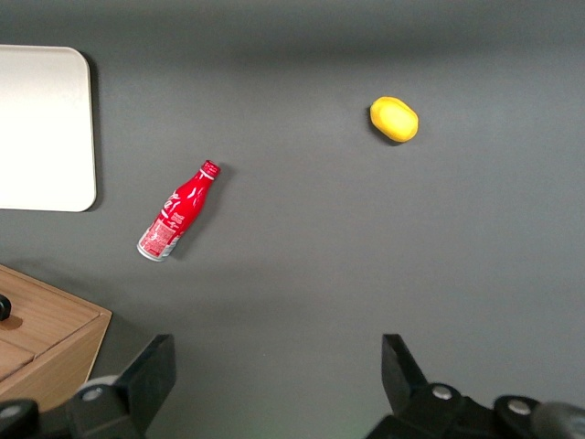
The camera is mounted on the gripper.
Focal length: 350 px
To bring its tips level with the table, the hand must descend 0.455 metres.
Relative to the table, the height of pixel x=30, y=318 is 0.107 metres.
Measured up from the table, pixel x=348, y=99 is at 0.000 metres.
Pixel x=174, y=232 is 0.045 metres above the table.
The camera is 0.600 metres above the table.
